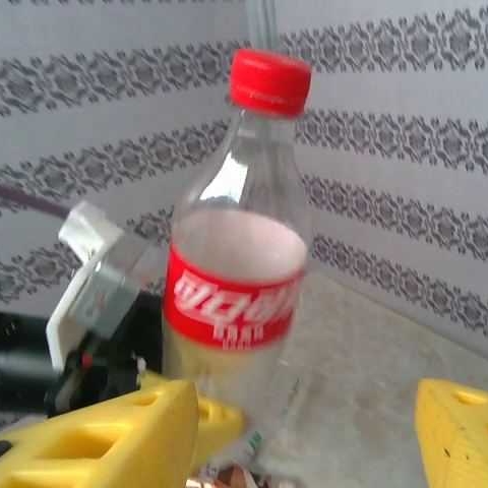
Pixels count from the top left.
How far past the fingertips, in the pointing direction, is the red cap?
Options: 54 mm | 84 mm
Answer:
84 mm
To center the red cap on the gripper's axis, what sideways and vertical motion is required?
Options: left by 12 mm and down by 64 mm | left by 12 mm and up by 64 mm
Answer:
left by 12 mm and up by 64 mm
